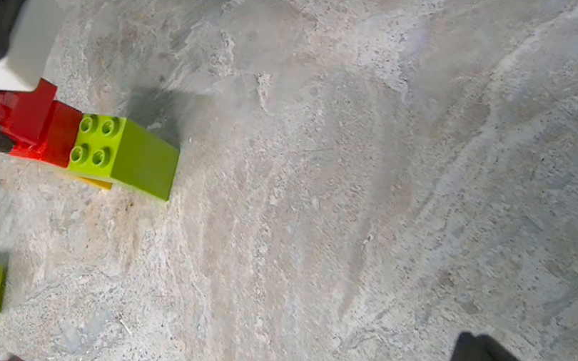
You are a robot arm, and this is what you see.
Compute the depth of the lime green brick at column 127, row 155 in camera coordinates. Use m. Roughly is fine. 0.26 metres
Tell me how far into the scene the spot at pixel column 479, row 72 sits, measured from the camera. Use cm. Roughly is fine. 25 centimetres
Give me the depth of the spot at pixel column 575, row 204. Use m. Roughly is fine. 0.23 metres
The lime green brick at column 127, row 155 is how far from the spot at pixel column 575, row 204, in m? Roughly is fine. 0.21 metres
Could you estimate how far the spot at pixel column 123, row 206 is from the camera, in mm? 301 millimetres
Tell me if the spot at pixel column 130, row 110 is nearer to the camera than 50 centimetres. yes
